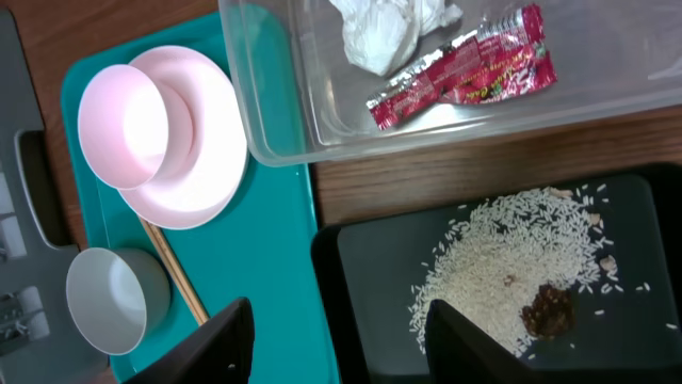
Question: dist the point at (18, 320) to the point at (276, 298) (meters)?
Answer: about 0.292 meters

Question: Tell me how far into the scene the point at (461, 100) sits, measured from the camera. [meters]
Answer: about 0.265 meters

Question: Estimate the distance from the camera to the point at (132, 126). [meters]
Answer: about 0.384 meters

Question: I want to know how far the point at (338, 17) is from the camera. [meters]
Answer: about 0.305 meters

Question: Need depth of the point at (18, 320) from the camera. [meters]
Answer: about 0.379 meters

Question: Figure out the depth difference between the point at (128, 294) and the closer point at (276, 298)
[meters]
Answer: about 0.062 meters

